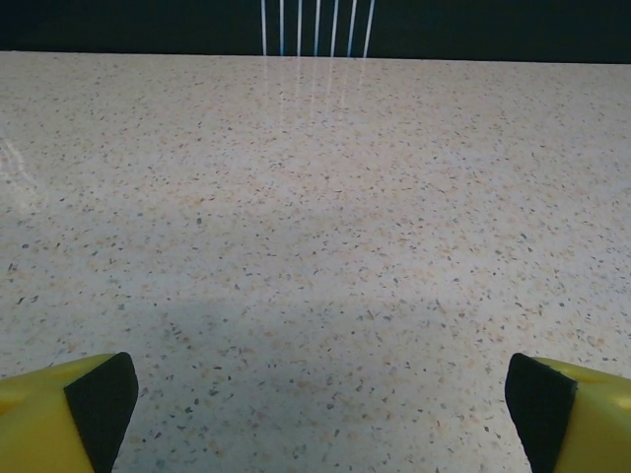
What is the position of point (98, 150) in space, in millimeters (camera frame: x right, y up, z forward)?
(-163, 64, 285)

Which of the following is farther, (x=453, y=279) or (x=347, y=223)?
(x=347, y=223)

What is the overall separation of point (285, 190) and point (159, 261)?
0.096m

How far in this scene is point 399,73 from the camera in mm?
402

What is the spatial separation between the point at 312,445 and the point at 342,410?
0.79 inches

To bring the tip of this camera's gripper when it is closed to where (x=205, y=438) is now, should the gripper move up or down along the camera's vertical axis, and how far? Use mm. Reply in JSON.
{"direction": "down", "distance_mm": 51}

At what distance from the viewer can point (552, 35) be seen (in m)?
0.430

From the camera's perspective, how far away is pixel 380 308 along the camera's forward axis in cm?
20.8

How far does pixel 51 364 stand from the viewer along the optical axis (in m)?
0.177

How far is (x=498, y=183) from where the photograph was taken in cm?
28.8

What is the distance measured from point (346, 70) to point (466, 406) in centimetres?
33.7

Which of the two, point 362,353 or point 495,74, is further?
point 495,74

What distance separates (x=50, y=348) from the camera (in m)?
0.182

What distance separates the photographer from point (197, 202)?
0.255 m

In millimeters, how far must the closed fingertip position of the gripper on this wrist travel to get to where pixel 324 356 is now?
99

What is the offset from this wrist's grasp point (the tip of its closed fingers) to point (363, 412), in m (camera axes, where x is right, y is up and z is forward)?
(0.020, -0.045, 0.079)

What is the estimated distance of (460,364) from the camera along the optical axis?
0.189m

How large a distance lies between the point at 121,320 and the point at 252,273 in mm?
71

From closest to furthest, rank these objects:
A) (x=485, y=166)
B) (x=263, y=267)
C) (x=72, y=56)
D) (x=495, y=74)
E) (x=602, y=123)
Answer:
(x=263, y=267) → (x=485, y=166) → (x=602, y=123) → (x=72, y=56) → (x=495, y=74)

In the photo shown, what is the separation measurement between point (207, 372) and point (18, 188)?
0.628 ft

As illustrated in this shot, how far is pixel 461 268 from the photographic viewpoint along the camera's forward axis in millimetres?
231

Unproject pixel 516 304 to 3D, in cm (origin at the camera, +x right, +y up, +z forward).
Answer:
(11.3, -3.8, 21.5)

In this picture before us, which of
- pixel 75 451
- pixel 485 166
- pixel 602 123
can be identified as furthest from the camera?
pixel 602 123

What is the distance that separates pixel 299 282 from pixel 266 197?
7.3 cm

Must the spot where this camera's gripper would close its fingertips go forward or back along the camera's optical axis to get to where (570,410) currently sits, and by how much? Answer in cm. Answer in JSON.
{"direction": "back", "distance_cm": 2.2}

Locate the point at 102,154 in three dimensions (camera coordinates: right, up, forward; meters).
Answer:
(-0.159, 0.061, 0.283)
